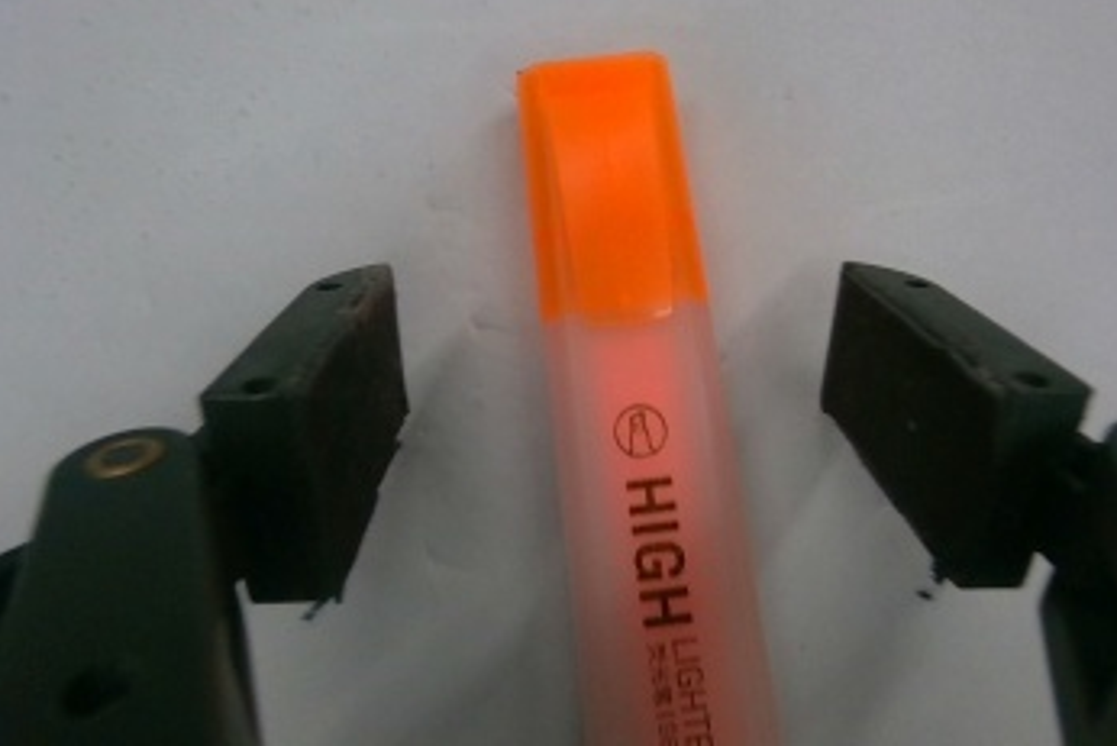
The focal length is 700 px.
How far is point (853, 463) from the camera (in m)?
0.105
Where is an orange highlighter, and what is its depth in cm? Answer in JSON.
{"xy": [660, 566], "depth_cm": 8.9}
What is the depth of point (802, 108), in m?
0.115
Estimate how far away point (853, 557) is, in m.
0.102
